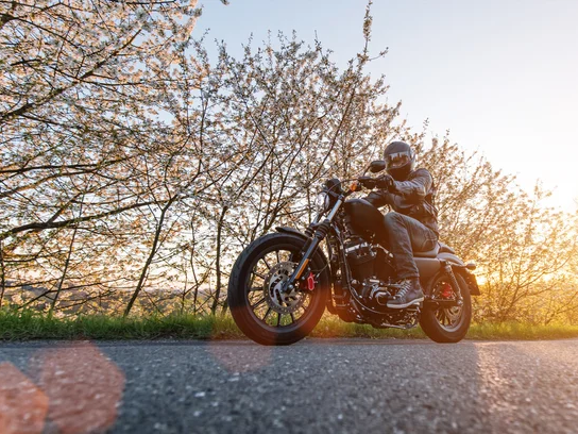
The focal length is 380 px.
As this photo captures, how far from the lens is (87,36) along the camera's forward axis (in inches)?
262

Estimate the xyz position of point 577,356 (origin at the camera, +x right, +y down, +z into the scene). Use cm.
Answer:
(224, 109, 297)

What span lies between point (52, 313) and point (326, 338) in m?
3.25

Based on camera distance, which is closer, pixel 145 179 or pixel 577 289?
pixel 145 179

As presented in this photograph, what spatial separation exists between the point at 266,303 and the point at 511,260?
1045cm

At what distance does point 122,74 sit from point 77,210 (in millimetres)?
2699

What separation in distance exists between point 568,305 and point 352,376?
45.9 feet

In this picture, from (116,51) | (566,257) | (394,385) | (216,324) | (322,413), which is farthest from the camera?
(566,257)

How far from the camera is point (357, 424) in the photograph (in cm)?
122

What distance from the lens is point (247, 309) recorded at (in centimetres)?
322

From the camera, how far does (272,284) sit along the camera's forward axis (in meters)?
3.37

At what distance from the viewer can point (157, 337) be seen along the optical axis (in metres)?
4.05

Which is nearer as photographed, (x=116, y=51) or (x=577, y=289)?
(x=116, y=51)

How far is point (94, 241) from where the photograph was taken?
7.37 meters

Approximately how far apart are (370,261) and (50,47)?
664cm

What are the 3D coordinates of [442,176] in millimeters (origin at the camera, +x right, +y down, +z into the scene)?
(4304, -1148, 10661)

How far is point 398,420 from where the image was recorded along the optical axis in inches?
50.0

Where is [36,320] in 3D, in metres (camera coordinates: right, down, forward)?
(-2.61, 1.07, 3.86)

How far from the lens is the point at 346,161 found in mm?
8539

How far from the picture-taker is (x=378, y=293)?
3.81 m

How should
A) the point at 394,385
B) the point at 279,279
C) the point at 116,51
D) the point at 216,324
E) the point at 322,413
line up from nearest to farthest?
the point at 322,413 → the point at 394,385 → the point at 279,279 → the point at 216,324 → the point at 116,51

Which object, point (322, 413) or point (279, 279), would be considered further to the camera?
point (279, 279)

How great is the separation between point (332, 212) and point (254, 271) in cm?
99
